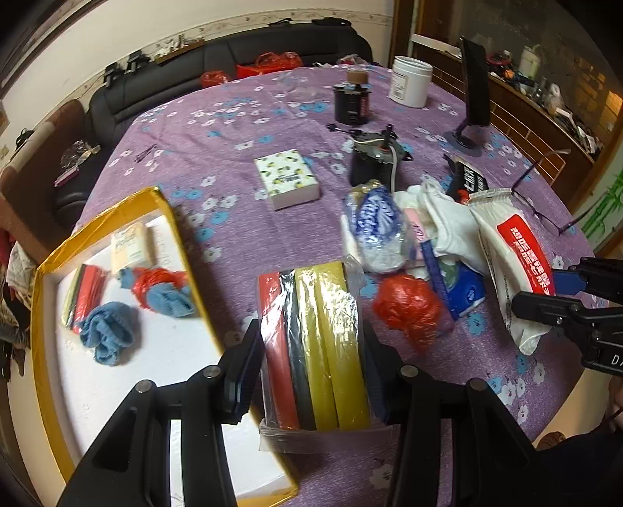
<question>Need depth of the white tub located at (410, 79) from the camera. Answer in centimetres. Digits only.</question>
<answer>35.5</answer>
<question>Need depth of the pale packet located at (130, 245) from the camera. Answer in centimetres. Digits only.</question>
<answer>20.3</answer>
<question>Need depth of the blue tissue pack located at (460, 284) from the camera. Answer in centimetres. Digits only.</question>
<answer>17.3</answer>
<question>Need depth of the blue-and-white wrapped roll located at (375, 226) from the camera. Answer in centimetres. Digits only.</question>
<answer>17.8</answer>
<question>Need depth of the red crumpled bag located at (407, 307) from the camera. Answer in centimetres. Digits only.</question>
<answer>17.0</answer>
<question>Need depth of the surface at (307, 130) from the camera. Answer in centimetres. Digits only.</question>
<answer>33.4</answer>
